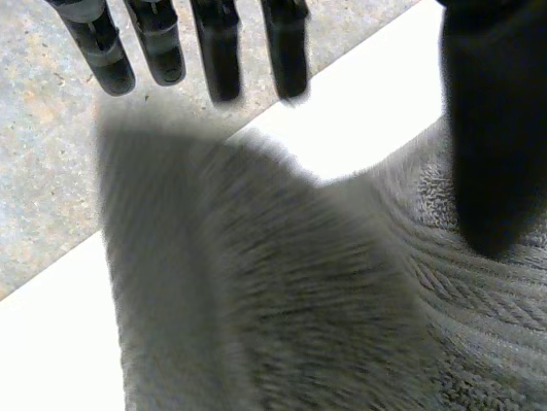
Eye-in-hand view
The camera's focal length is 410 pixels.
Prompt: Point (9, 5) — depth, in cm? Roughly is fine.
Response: ~43 centimeters

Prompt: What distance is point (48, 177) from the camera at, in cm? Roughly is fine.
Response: ~48 centimeters

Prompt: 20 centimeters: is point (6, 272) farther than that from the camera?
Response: yes

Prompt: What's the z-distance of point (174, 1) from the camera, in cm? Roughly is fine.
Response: ~50 centimeters

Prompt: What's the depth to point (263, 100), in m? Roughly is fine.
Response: ~0.56 meters

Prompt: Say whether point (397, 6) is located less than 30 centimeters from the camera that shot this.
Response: no

